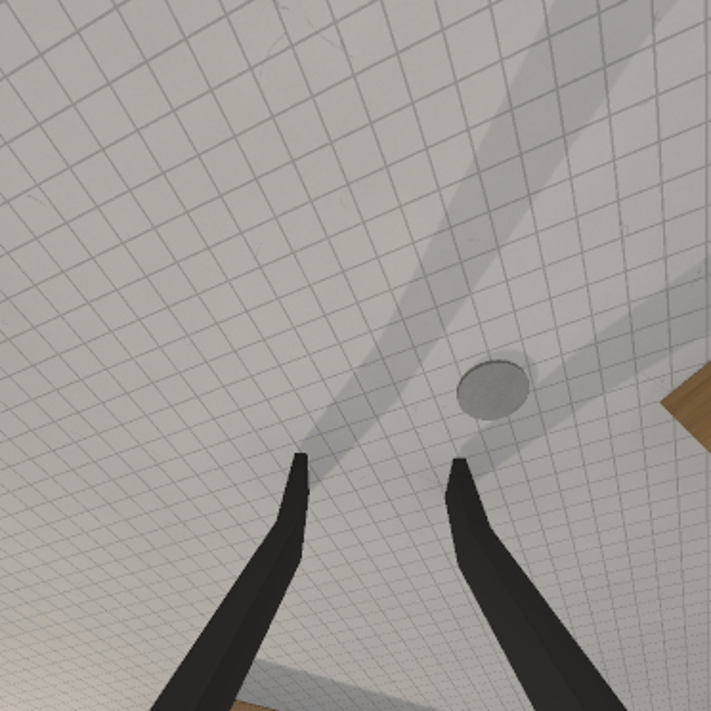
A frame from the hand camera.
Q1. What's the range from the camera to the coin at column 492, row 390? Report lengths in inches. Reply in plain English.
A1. Along the camera's viewing axis, the coin at column 492, row 390 is 5.1 in out.

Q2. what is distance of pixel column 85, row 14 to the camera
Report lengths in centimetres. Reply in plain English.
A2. Relative to the camera, pixel column 85, row 14 sits at a depth of 8.3 cm.

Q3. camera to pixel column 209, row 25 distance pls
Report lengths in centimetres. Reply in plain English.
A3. The z-distance from the camera to pixel column 209, row 25 is 8.5 cm.

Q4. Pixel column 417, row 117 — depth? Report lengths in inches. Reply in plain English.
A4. Looking through the camera, pixel column 417, row 117 is about 3.7 in away.

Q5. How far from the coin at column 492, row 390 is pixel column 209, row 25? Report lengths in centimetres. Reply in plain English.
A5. The distance separating pixel column 209, row 25 and the coin at column 492, row 390 is roughly 11.2 cm.

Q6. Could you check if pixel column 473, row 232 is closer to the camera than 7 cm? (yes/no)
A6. No.

